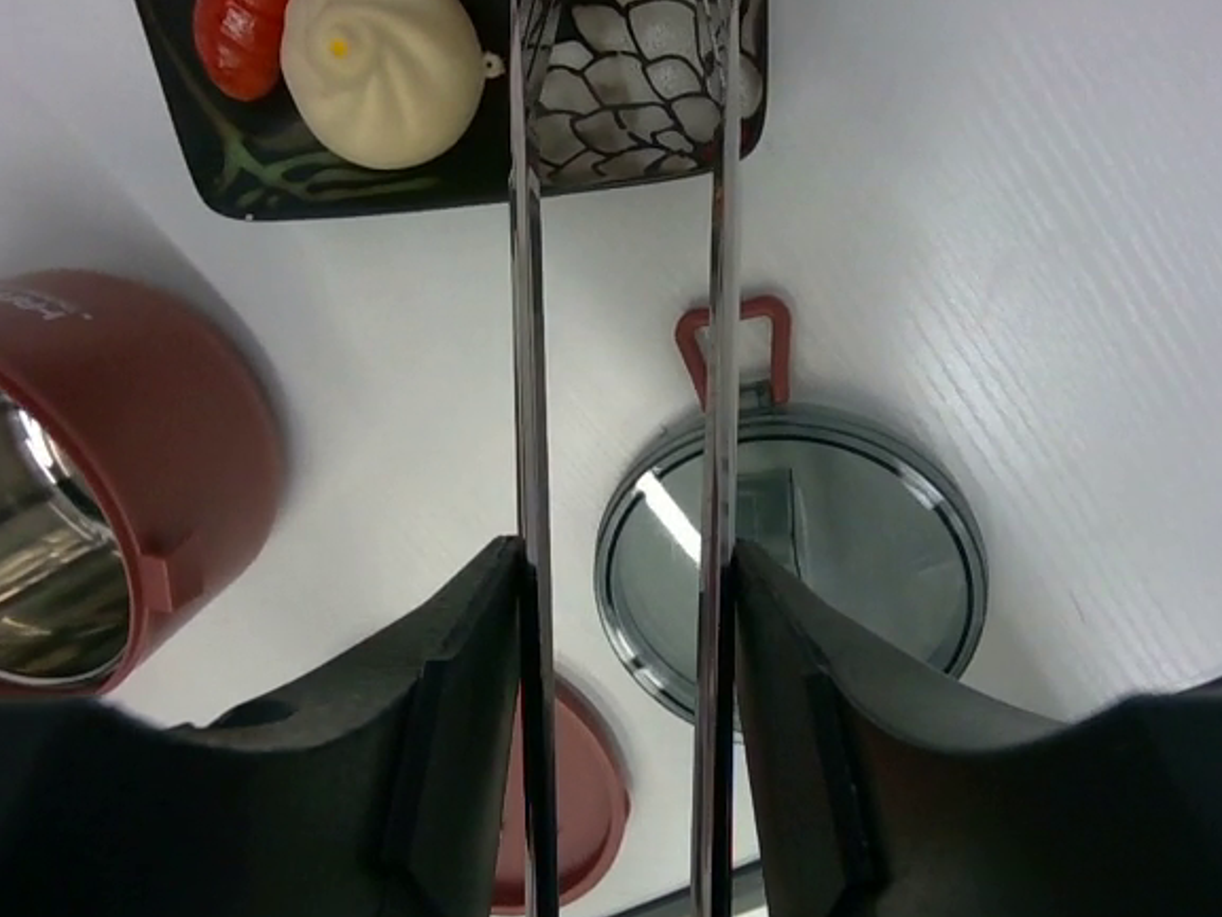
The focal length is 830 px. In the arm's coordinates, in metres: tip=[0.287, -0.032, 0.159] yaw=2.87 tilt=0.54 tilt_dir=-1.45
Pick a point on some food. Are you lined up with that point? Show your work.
Food: at (384, 64)
Going straight down, the gripper lands at: (724, 360)
Gap right in the image ~ -0.090 m
Gap up in the image ~ 0.089 m
Image right, in the arm's axes = (cos(yaw), sin(yaw)) = (cos(2.87), sin(2.87)) = (-0.963, 0.268)
Image up, in the arm's axes = (-sin(yaw), cos(yaw)) = (-0.268, -0.963)
Move = gap right * image right + gap up * image up = -0.090 * (-0.963, 0.268) + 0.089 * (-0.268, -0.963) = (0.063, -0.110) m
New position = tip + move = (0.287, -0.032) + (0.063, -0.110) = (0.350, -0.142) m
Length of the move = sqrt(0.063**2 + (-0.110)**2) = 0.127 m
Lined up (within 0.02 m)? 0.127 >= 0.02, so no
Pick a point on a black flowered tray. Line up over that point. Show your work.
Black flowered tray: at (630, 113)
Going straight down, the gripper lands at: (724, 360)
Gap right in the image ~ -0.029 m
Gap up in the image ~ 0.075 m
Image right, in the arm's axes = (cos(yaw), sin(yaw)) = (cos(2.87), sin(2.87)) = (-0.963, 0.268)
Image up, in the arm's axes = (-sin(yaw), cos(yaw)) = (-0.268, -0.963)
Move = gap right * image right + gap up * image up = -0.029 * (-0.963, 0.268) + 0.075 * (-0.268, -0.963) = (0.008, -0.080) m
New position = tip + move = (0.287, -0.032) + (0.008, -0.080) = (0.295, -0.112) m
Length of the move = sqrt(0.008**2 + (-0.080)**2) = 0.080 m
Lined up before the move (within 0.02 m)? 0.080 >= 0.02, so no
